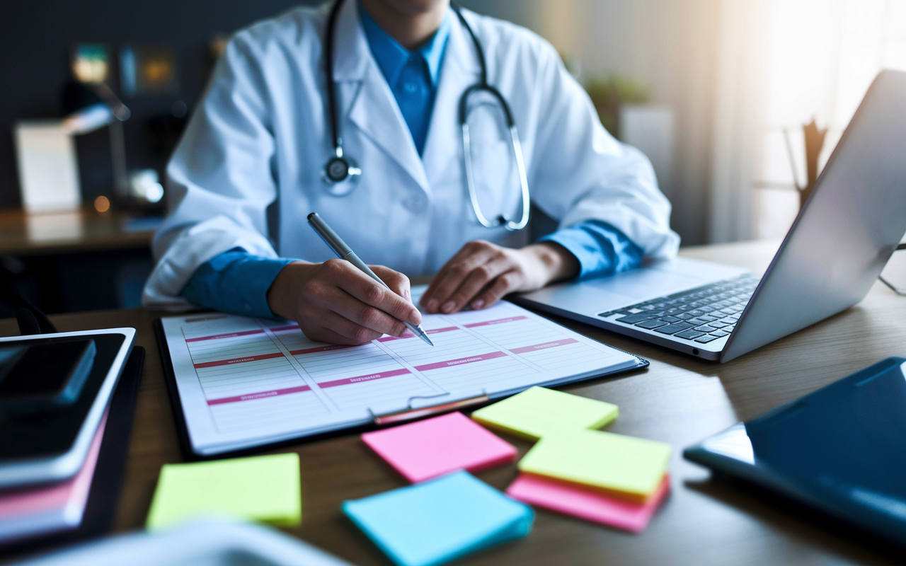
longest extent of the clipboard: 11.3 in
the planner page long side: 12.2 in
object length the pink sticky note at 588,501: 2.9 in
